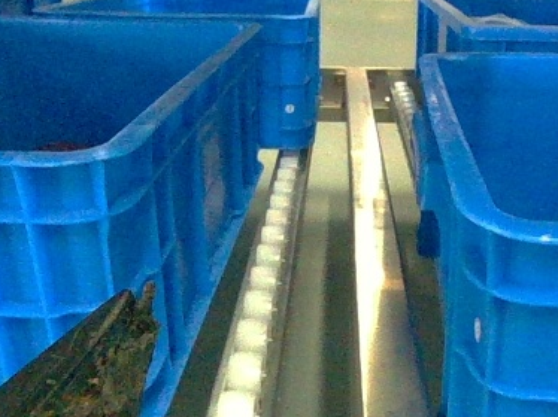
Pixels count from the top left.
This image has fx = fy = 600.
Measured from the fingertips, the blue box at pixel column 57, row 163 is 18.9 cm away.
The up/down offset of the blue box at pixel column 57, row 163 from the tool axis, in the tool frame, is 4.6 cm down.
